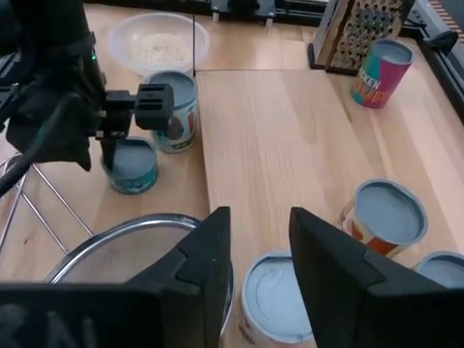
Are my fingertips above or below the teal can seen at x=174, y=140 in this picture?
In the picture, the fingertips are below the teal can seen at x=174, y=140.
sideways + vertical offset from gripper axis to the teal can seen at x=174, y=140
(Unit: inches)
It's 3.2 inches to the left and 1.7 inches down in the gripper's frame.
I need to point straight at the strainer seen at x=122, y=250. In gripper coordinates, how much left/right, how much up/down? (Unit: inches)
To center the strainer seen at x=122, y=250 on the tool axis, the gripper moves 4.6 inches to the left and 4.9 inches down.
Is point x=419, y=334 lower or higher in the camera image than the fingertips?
Point x=419, y=334 is lower in the camera image.
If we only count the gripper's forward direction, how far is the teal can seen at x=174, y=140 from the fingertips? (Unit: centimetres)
Estimated 28.9 centimetres.
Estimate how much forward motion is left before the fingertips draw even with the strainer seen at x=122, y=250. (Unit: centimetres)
About 17.0 centimetres along the axis.
